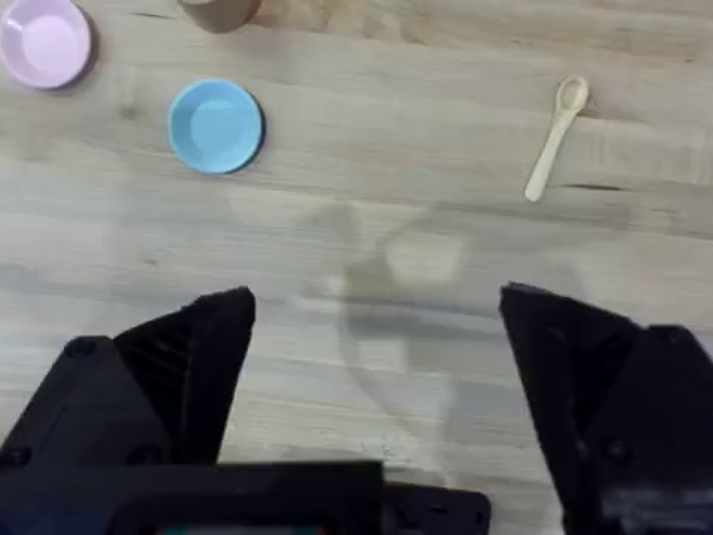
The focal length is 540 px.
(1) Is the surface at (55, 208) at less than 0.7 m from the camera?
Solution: yes
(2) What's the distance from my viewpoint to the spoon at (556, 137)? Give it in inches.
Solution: about 17.8 in
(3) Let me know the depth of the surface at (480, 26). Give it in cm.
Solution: about 45.4 cm
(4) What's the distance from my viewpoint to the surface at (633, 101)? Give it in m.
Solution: about 0.452 m
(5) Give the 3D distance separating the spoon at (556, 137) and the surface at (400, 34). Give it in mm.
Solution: about 158 mm
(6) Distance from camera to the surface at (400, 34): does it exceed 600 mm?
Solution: no
